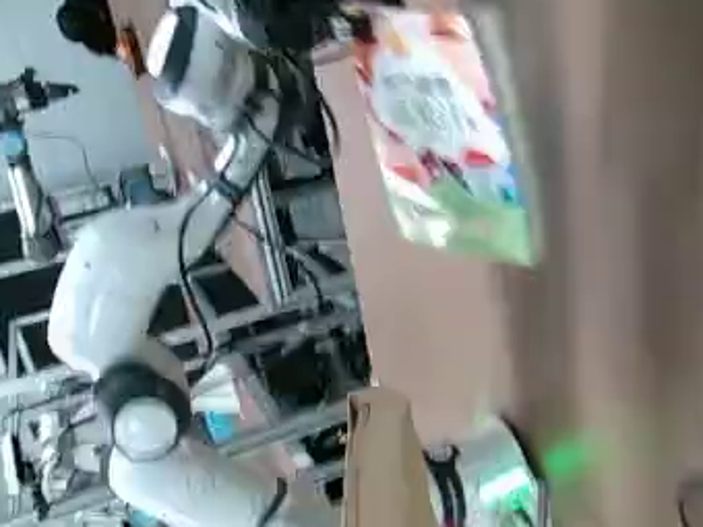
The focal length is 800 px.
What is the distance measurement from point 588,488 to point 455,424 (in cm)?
43.5

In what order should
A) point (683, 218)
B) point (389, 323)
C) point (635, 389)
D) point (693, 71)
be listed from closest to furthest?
point (693, 71) → point (683, 218) → point (635, 389) → point (389, 323)

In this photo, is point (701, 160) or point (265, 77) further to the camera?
point (265, 77)

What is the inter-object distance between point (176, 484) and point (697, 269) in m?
0.680

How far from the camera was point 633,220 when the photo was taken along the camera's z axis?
800 millimetres

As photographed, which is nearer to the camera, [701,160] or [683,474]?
[701,160]

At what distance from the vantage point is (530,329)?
1076mm

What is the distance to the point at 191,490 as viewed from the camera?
1.031 metres

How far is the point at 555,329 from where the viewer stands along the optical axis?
100.8cm

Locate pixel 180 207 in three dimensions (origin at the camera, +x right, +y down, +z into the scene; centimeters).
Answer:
(-19.0, -6.1, 93.5)

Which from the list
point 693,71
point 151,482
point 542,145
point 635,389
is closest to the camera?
point 693,71

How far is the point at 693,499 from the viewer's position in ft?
2.159

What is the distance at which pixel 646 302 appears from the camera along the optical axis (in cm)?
81.3

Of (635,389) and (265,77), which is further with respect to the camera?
(635,389)

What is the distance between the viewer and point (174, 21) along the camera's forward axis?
0.761 metres

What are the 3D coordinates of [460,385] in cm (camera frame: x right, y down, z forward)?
(19.0, 21.4, 137.5)

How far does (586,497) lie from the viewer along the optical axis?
3.424ft

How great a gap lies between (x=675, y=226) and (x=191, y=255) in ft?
1.717

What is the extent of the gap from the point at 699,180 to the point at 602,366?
0.302 metres

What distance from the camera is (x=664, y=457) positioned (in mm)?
848

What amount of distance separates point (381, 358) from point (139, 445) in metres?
0.882

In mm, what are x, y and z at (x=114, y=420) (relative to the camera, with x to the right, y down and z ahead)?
(-273, 184, 949)

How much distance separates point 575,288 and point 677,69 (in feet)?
1.050
